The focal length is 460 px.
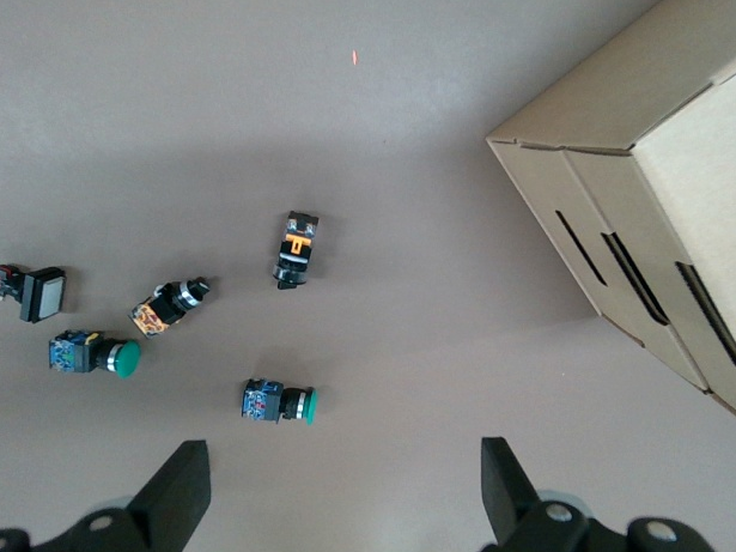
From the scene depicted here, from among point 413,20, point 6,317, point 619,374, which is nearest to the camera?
point 413,20

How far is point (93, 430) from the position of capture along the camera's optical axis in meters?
0.533

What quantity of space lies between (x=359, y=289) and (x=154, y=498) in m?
0.385

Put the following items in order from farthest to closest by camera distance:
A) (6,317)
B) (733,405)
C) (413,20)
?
(6,317) > (413,20) > (733,405)

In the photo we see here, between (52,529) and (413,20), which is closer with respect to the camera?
(413,20)

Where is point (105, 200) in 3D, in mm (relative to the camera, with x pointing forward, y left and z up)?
(456, 257, 74)

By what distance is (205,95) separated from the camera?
0.432 metres

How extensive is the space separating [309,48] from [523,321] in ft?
1.171

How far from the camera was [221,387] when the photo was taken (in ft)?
1.715

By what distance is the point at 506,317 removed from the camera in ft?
1.681

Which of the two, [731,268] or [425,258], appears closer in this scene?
[731,268]

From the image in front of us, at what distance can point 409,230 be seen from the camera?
0.478m

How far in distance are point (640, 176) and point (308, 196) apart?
0.310 meters

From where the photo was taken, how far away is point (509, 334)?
0.519 m

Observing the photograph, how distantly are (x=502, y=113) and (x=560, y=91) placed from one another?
63 mm

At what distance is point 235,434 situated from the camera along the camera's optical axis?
1.779ft

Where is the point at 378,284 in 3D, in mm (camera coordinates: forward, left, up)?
(494, -12, -9)

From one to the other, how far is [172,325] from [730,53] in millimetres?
501

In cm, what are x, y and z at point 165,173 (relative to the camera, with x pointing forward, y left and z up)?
(45.1, 19.6, 10.0)

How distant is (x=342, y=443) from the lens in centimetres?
55.2

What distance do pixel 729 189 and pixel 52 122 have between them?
0.526m

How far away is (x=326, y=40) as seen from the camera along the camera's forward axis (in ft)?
1.386

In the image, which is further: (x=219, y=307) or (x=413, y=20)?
(x=219, y=307)
